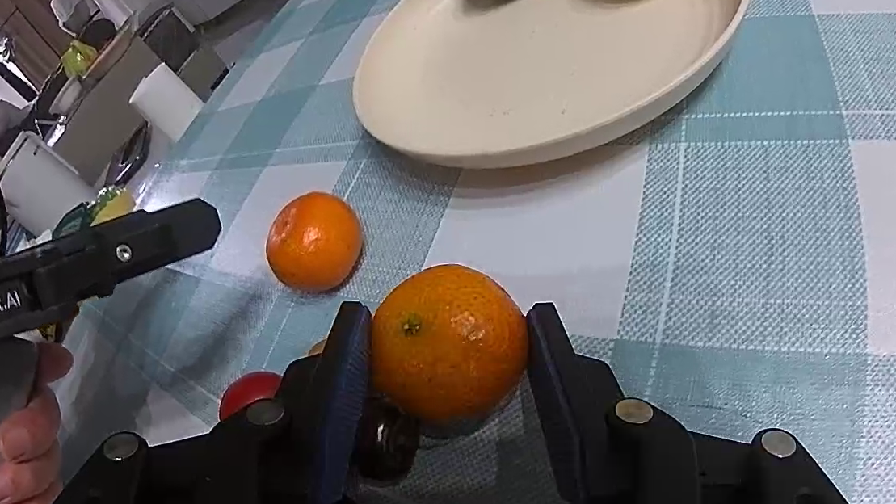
Imagine showing someone this image flipped left-to-right; which object would they see farther right, the red tomato near x=259, y=384 or the orange near x=448, y=333?
The red tomato.
Suppose the red tomato near x=259, y=384 got nudged directly away from the orange near x=448, y=333. Would it move to the right or left in the image?
Left.
